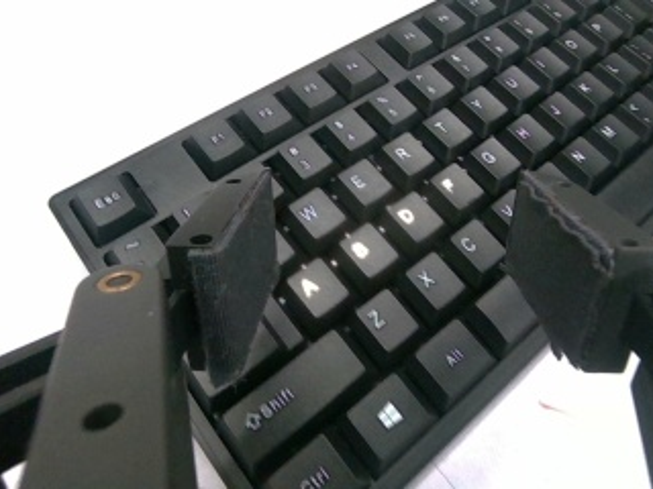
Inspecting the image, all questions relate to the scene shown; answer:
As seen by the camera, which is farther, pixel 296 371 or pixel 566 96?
pixel 566 96

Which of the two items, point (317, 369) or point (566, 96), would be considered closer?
point (317, 369)

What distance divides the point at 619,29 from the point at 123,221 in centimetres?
20.7

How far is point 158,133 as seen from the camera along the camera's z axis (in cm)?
17.1

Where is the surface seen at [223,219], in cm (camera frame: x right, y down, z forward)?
(-1.9, -0.5, 8.5)

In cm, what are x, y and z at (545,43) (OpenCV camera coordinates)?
(9.1, -8.4, 17.6)

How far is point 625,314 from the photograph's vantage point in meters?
0.07

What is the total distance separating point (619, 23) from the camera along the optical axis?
0.18m

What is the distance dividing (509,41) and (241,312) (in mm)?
153

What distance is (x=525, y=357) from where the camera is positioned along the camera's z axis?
12.4cm

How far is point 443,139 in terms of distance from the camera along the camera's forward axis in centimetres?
14.8

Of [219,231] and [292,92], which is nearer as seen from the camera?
[219,231]

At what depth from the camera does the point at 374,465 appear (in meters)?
0.11

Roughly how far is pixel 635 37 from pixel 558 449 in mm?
168

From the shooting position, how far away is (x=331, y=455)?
10.8cm

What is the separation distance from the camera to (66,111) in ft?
0.57

